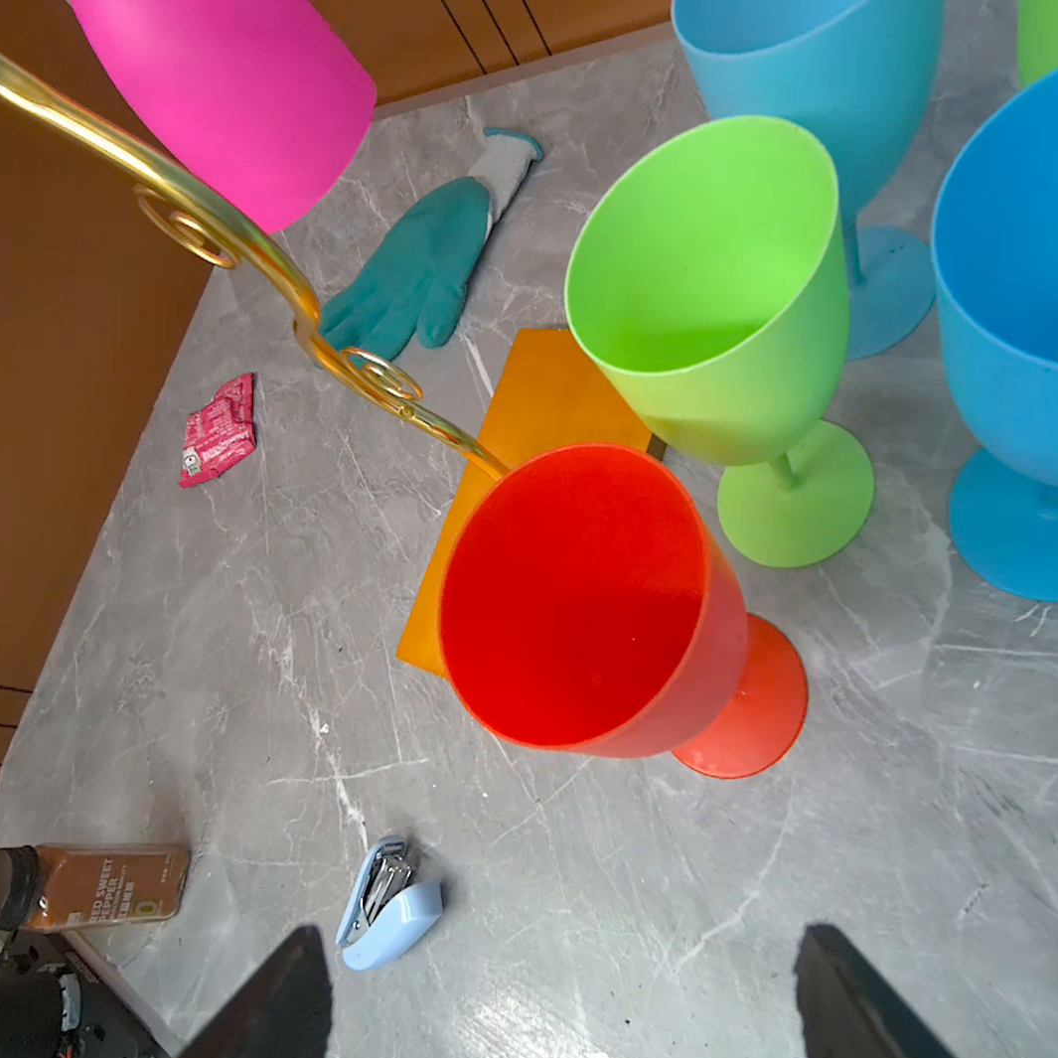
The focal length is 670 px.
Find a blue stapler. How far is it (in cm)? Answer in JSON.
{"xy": [395, 908], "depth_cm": 34.2}
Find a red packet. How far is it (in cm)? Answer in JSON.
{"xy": [217, 449], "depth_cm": 58.8}
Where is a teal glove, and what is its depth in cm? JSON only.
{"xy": [401, 295], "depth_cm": 51.5}
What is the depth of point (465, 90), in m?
0.586
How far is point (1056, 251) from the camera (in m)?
0.195
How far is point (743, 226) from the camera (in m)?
0.232
